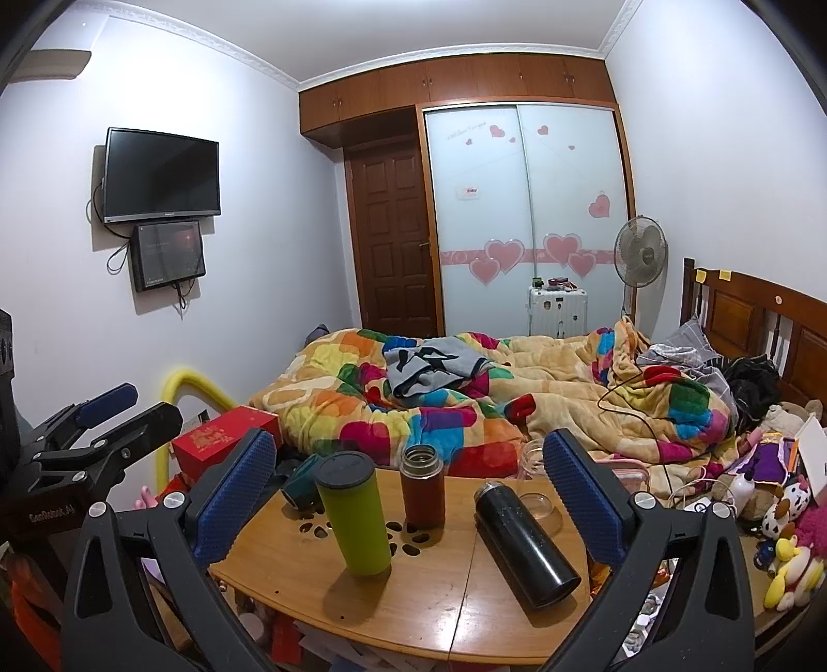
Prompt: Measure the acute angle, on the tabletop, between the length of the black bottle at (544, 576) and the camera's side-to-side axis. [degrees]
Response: approximately 73 degrees

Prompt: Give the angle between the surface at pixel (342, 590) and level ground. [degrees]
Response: approximately 0 degrees

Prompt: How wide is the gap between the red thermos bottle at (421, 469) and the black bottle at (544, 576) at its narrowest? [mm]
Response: approximately 47 millimeters

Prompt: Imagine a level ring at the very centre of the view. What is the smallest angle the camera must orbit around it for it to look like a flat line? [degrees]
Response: approximately 15 degrees

